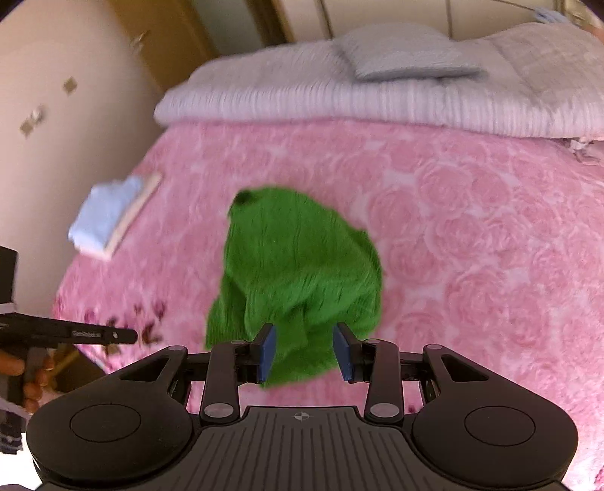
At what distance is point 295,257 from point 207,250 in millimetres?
247

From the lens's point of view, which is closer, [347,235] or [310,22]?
[347,235]

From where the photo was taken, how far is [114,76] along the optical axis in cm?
115.6

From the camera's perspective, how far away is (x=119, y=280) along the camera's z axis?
0.65 m

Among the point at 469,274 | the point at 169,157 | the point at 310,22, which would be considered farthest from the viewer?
the point at 310,22

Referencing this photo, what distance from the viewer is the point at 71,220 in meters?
1.25

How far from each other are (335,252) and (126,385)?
0.41 m

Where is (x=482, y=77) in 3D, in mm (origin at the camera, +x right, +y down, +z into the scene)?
(478, -494, 509)

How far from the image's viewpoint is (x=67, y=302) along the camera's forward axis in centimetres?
67.0

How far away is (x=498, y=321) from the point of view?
378 mm

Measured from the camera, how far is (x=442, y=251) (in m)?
0.47

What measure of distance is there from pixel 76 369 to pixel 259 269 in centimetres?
151.7

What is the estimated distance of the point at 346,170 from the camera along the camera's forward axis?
24.63 inches

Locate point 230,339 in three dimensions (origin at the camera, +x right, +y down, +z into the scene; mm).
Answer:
(-119, 126, 448)

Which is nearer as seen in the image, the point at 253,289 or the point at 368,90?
the point at 253,289

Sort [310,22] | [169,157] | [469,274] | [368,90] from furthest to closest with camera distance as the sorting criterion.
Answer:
[310,22]
[169,157]
[368,90]
[469,274]

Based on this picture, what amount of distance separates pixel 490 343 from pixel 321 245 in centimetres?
33.3

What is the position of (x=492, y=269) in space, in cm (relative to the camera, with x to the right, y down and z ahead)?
(34.2, 0.9, 42.4)

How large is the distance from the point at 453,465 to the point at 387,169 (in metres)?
0.63

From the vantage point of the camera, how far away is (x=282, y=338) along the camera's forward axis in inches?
16.43

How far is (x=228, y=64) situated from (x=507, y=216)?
1.20 meters

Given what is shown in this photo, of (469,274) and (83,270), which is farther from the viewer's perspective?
(83,270)

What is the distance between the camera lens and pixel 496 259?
0.43 metres
